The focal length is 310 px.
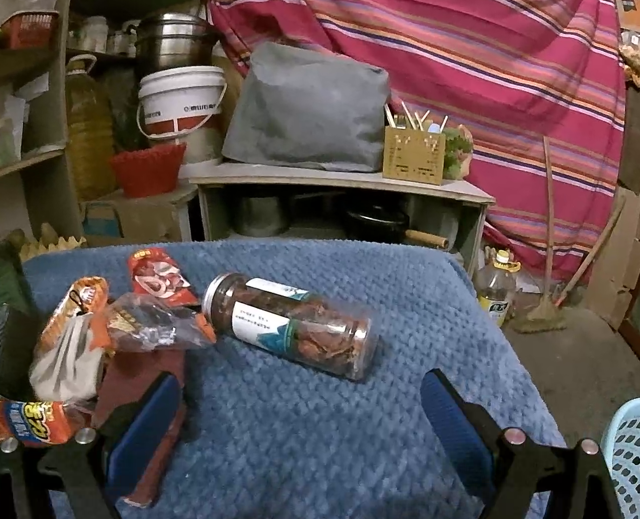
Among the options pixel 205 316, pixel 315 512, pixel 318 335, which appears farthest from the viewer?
pixel 205 316

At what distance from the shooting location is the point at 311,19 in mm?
842

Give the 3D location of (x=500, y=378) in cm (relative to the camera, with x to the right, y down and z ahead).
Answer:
(15.8, 9.9, 22.0)

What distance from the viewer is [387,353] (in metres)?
0.257

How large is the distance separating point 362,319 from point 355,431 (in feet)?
0.269

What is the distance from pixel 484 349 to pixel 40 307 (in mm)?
519

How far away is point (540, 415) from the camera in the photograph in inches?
7.02

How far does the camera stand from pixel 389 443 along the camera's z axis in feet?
0.576

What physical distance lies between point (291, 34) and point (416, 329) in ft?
3.345

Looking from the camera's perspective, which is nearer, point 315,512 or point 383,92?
point 315,512

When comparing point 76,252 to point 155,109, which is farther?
point 155,109

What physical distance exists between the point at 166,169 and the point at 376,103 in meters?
0.570

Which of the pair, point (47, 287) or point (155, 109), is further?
point (155, 109)

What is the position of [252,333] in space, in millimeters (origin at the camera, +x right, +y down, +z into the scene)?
(-55, 60, 242)

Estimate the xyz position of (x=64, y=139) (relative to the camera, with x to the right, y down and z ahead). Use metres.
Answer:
(-0.652, -0.335, 0.551)

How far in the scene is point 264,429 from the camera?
7.30 inches

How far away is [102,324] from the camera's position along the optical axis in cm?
17.7

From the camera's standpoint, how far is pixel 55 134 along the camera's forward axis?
53.9 cm

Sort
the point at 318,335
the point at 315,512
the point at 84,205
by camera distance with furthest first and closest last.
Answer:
the point at 84,205 > the point at 318,335 > the point at 315,512

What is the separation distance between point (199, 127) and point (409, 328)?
88.2 cm

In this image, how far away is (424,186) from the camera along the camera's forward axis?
70.1 centimetres

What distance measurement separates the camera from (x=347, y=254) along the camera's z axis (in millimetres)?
409

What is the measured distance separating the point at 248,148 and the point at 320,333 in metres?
0.813
